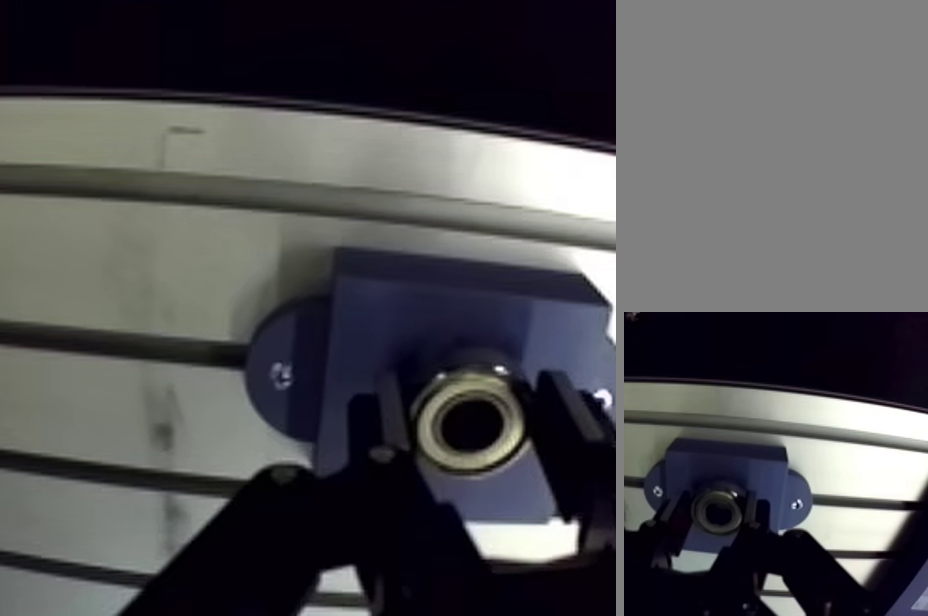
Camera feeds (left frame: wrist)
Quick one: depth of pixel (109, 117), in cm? 18.8cm
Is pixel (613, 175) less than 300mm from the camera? yes
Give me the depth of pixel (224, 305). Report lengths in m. 0.209m
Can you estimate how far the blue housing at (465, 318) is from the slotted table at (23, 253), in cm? 12.9cm
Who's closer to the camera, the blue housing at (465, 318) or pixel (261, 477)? pixel (261, 477)
